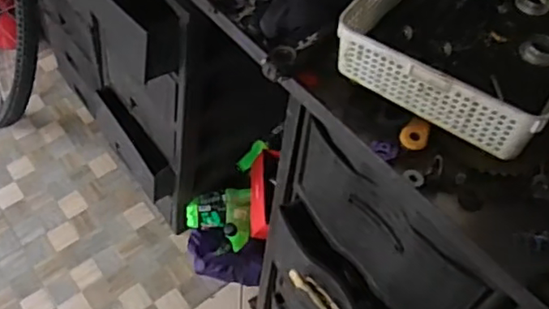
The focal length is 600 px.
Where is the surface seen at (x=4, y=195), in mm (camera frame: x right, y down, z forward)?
(-749, 116, 1601)

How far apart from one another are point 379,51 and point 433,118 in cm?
10.1

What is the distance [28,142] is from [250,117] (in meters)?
0.702

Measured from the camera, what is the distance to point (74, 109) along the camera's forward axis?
1788 millimetres

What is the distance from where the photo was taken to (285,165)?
976 mm

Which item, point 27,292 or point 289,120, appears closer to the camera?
point 289,120

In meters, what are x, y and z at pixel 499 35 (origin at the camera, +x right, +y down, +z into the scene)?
(0.289, -0.157, 0.804)

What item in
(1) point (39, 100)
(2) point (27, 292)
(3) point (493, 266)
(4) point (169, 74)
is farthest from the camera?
(1) point (39, 100)

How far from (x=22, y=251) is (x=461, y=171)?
119.1 centimetres

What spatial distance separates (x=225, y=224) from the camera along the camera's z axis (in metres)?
1.451

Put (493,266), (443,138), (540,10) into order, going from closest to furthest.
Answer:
(493,266) → (443,138) → (540,10)

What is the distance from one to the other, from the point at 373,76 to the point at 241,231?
2.652ft

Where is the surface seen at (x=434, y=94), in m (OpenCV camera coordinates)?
(0.174, -0.068, 0.681)

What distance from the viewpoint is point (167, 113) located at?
1259mm

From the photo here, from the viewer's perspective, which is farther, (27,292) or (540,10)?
(27,292)

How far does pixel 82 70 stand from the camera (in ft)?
5.219

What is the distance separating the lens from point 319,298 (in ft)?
3.187

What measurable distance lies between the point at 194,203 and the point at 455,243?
879 millimetres

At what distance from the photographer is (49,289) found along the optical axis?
1.476 m

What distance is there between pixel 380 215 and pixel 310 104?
0.569ft

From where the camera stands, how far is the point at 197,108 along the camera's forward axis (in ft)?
3.875

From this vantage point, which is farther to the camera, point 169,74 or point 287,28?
point 169,74

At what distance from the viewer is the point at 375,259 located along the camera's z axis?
88.2 cm
